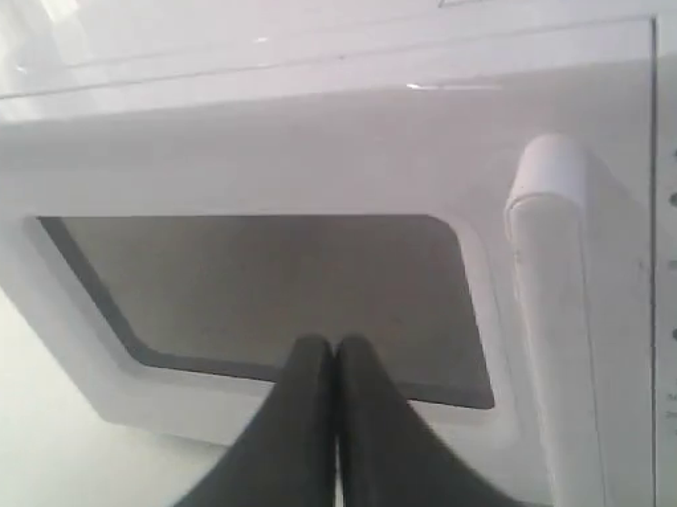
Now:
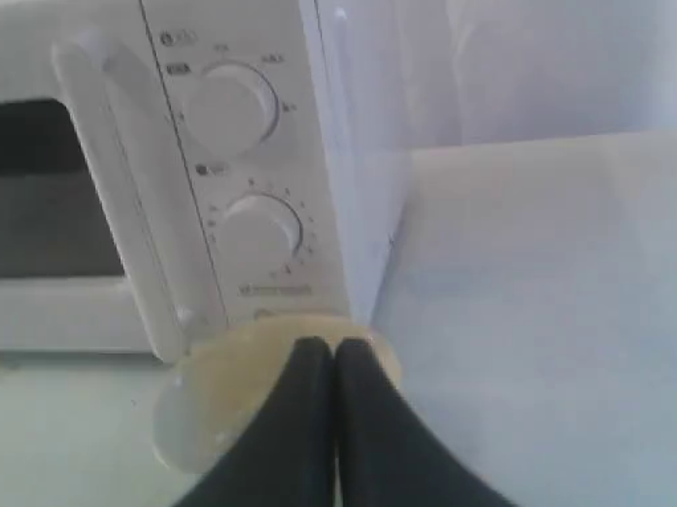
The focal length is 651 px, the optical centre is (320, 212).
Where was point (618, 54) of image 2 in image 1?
out of view
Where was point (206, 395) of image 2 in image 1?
out of view
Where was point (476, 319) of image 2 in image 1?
out of view
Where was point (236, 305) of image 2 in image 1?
[673, 484]
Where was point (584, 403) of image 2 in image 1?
out of view
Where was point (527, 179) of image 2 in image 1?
out of view
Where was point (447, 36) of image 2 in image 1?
out of view
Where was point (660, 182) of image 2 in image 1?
out of view
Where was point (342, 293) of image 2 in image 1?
out of view
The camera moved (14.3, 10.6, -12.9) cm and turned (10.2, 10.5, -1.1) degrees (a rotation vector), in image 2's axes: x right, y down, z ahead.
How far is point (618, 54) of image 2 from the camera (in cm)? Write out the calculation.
Match in image 1: out of view, so can't triangulate
Depth by eye ≈ 70.3 cm
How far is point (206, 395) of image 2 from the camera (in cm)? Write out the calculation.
Match in image 1: out of view, so can't triangulate
Depth by eye ≈ 39.4 cm
